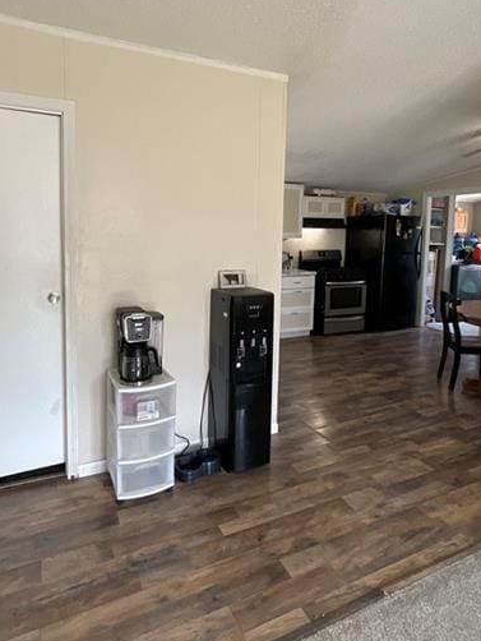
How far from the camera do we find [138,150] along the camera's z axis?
224 centimetres

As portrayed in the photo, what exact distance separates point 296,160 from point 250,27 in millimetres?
2569

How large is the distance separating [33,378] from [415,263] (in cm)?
547

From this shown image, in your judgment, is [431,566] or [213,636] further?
[431,566]

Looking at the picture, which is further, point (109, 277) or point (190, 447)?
point (190, 447)

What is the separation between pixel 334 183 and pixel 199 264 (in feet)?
12.7

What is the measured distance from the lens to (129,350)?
225 centimetres

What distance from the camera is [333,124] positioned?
3.58 m

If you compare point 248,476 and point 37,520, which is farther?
point 248,476

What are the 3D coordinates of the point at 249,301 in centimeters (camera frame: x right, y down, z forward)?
(5, -12, 239)

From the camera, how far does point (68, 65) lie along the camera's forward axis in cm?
198

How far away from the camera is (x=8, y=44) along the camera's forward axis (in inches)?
72.6

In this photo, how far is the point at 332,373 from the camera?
14.3ft

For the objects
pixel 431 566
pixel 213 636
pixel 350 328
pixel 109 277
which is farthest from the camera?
pixel 350 328

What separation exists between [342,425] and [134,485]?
1.63 metres

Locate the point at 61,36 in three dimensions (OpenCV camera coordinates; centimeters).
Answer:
(-93, -147, 194)

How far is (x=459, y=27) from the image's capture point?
2.33 m

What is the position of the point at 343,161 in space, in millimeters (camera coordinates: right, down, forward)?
(1193, -1869, 4687)

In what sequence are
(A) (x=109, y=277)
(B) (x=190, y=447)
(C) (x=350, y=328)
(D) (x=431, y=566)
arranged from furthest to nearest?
1. (C) (x=350, y=328)
2. (B) (x=190, y=447)
3. (A) (x=109, y=277)
4. (D) (x=431, y=566)

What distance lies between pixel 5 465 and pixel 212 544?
1.23 metres

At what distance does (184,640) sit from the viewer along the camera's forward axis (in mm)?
1590

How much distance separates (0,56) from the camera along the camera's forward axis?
1843 mm

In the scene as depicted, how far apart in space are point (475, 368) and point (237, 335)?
3508 millimetres
